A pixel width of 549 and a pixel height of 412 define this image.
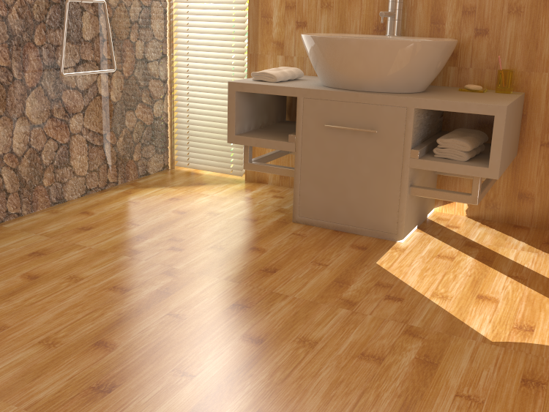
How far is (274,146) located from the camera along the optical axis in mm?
2712

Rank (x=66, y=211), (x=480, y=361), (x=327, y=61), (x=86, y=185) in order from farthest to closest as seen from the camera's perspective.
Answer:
(x=86, y=185) → (x=66, y=211) → (x=327, y=61) → (x=480, y=361)

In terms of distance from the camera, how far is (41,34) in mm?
2617

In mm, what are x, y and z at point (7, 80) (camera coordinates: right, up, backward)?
(-1036, 489, -2511)

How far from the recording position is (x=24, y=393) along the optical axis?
1.51 meters

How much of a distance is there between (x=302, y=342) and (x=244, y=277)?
0.46 metres

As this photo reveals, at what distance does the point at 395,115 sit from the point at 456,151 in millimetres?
264

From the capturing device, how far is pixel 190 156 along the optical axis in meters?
3.52

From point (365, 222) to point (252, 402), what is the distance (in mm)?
1242

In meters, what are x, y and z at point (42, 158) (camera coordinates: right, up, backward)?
(-0.98, 0.20, -2.74)

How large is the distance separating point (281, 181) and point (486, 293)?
142cm

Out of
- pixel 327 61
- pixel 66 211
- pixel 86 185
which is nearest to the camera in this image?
pixel 327 61

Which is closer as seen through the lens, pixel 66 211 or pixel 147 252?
pixel 147 252

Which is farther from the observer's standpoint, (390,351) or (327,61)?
(327,61)

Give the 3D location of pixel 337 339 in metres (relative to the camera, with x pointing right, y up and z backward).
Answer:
(0.17, -0.37, -1.79)

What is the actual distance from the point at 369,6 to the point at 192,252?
54.3 inches

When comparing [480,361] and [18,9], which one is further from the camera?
[18,9]

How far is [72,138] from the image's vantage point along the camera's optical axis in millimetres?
2873

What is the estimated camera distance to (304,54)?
10.1 feet

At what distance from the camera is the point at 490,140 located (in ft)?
9.13

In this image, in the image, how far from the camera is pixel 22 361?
164 cm

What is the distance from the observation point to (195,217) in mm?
2782

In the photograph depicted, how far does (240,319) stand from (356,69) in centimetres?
111
